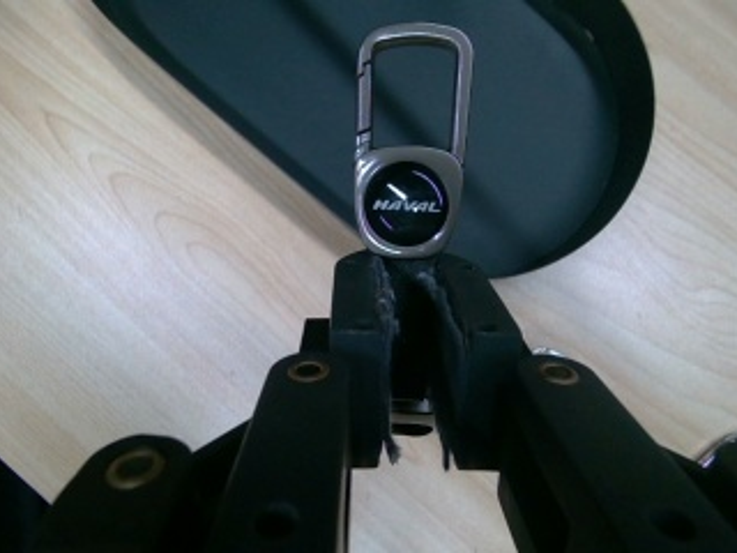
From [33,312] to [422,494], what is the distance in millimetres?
208

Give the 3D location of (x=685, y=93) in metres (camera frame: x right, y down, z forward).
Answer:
(0.158, -0.091, 0.249)

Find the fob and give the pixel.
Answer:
(408, 199)

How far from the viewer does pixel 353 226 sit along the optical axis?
0.799ft

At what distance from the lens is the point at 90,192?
0.242 meters

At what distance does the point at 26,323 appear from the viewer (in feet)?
0.786

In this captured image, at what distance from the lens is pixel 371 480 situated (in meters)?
0.241

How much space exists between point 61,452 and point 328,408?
23.3 centimetres

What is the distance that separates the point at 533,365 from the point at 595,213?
0.626ft

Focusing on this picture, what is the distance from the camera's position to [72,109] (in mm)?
243

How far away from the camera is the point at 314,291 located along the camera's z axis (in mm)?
243

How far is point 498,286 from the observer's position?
245 mm

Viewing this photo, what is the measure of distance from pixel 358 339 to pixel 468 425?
0.022 m

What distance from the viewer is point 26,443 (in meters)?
0.237

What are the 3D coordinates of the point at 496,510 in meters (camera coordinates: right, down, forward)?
(0.062, 0.113, 0.241)
